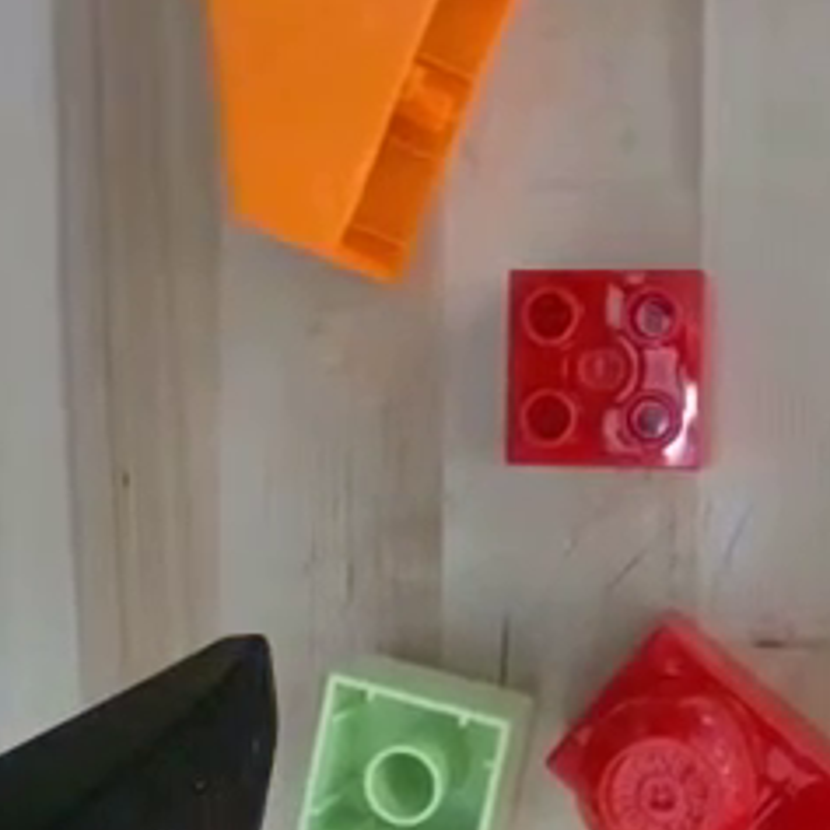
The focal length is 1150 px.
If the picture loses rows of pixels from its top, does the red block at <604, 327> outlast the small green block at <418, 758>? no
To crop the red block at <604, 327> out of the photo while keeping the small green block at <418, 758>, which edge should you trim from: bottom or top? top
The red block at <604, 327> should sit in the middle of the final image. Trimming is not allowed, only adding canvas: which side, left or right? right
